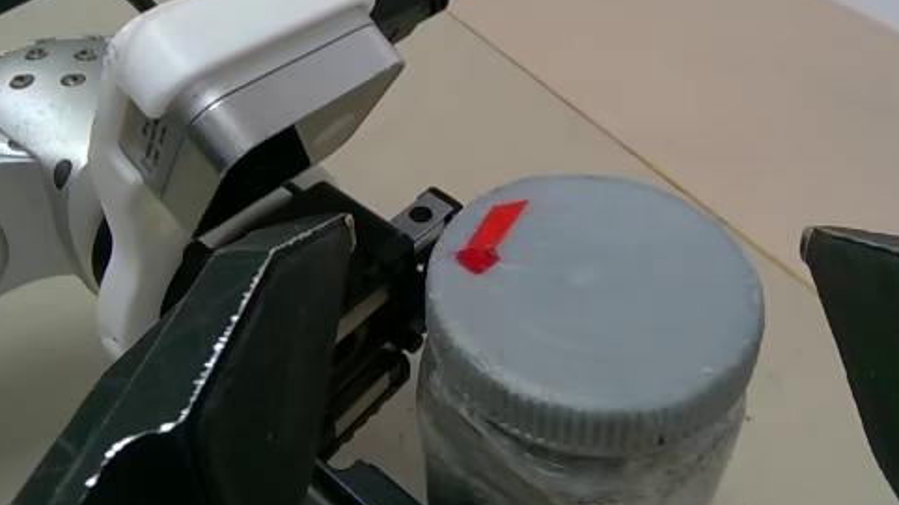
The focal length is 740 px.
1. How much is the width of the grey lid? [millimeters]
47
